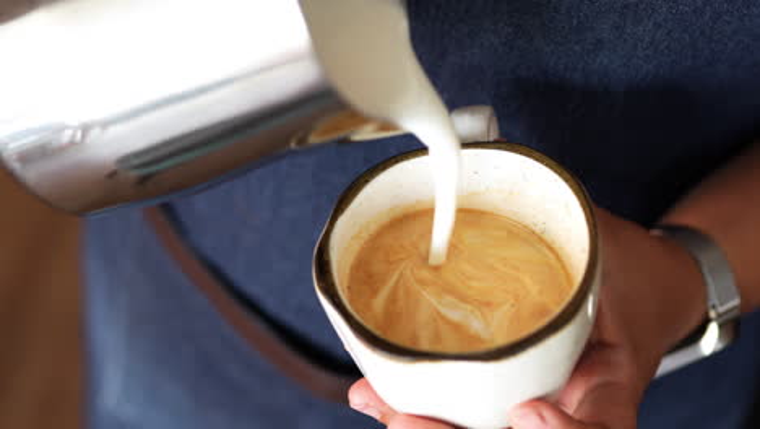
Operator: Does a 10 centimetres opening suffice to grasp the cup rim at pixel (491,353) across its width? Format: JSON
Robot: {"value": true}
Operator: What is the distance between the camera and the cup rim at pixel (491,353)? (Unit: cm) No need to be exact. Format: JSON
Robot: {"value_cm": 34}
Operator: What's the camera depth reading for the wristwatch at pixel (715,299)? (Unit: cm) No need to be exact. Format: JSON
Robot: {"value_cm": 48}
